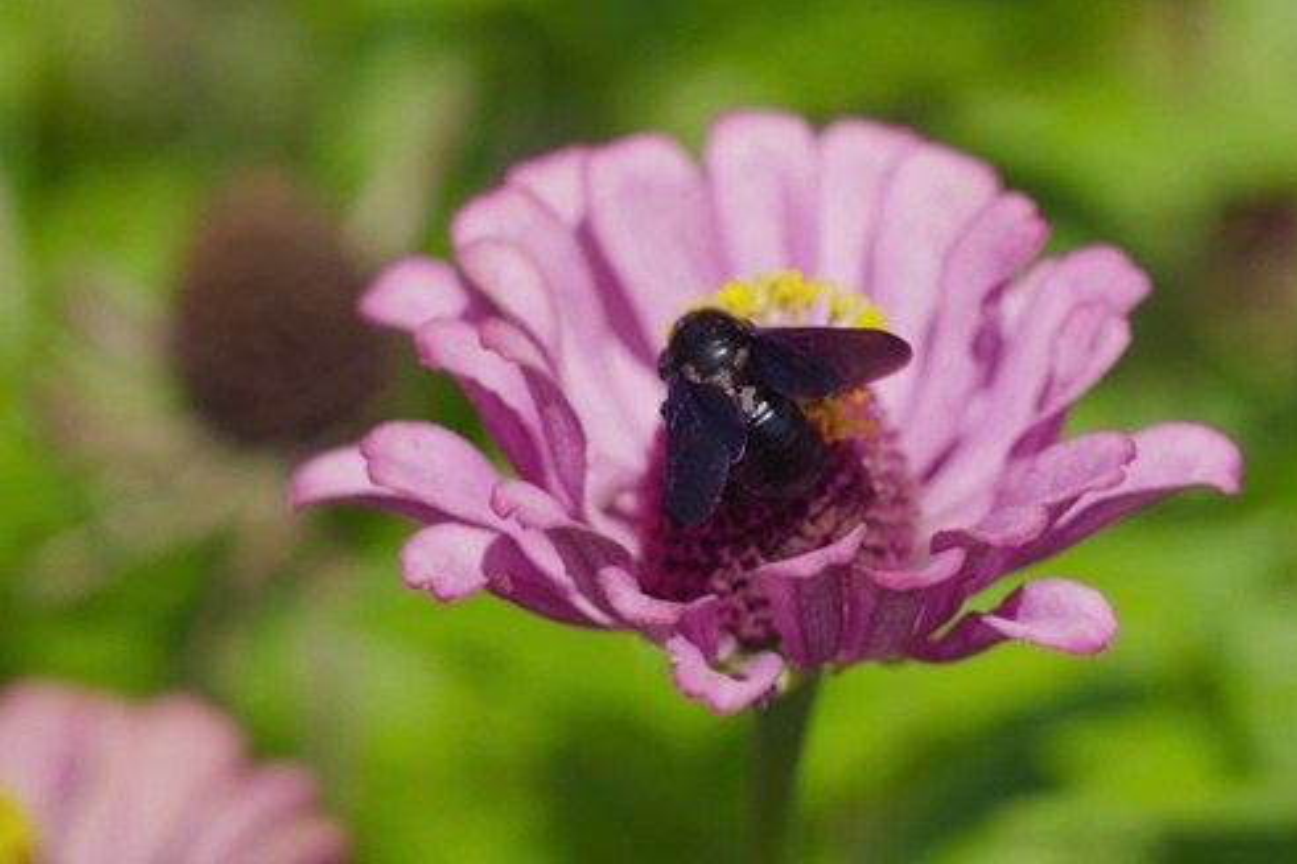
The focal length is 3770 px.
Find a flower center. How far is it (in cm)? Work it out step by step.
Pixel: (804, 511)
Endpoints: (730, 630), (865, 299)
Apparent span = sqrt((865 - 730)^2 + (630 - 299)^2) = 357 px
Real span: about 3.1 cm
Distance from the camera = focal length * real span / apparent span = 3770 * 3.1 / 357 = 32.7 cm
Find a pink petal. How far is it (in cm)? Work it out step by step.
Pixel: (590, 315)
Endpoints: (542, 157), (635, 471)
Apparent span = sqrt((635 - 542)^2 + (471 - 157)^2) = 327 px
Real span: about 2.9 cm
Distance from the camera = focal length * real span / apparent span = 3770 * 2.9 / 327 = 33.4 cm
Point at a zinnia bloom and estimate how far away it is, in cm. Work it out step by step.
Pixel: (888, 445)
Endpoints: (310, 461), (1237, 453)
Apparent span = sqrt((1237 - 310)^2 + (461 - 453)^2) = 927 px
Real span: about 8.0 cm
Distance from the camera = focal length * real span / apparent span = 3770 * 8.0 / 927 = 32.5 cm
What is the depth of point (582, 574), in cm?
29.7
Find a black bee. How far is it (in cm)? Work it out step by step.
Pixel: (754, 402)
Endpoints: (664, 466), (880, 331)
Apparent span = sqrt((880 - 664)^2 + (466 - 331)^2) = 255 px
Real span: about 2.1 cm
Distance from the camera = focal length * real span / apparent span = 3770 * 2.1 / 255 = 31.0 cm
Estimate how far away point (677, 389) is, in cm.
31.1
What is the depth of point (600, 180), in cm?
33.5
